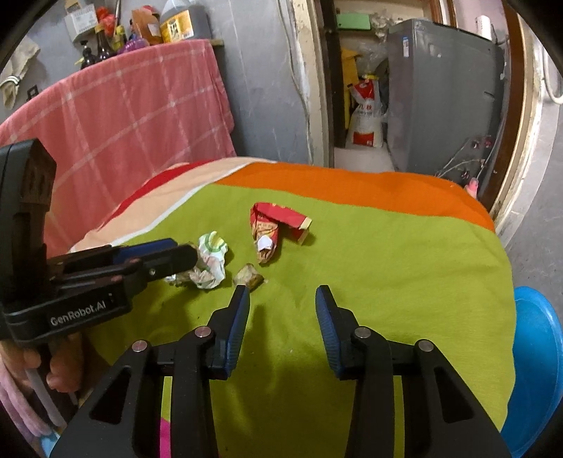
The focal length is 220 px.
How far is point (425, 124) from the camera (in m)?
0.67
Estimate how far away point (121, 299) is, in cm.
8.1
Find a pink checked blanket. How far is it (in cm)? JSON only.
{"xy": [130, 116], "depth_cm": 25.8}
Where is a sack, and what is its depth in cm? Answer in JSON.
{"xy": [366, 129], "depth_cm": 123.1}
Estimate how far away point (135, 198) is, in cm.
26.1
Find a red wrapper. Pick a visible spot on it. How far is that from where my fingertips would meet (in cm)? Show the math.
Where the fingertips would meet: at (281, 294), depth ≈ 12.9 cm
Red wrapper: at (266, 217), depth ≈ 16.6 cm
Forward = object depth - fingertip depth = 16.6 - 12.9 = 3.7 cm
Right of the fingertips ≈ -1.1 cm
Down from the fingertips ≈ -5.0 cm
Distance = √(forward² + right² + down²) = √(3.7² + (-1.1)² + (-5.0)²) = 6.3 cm
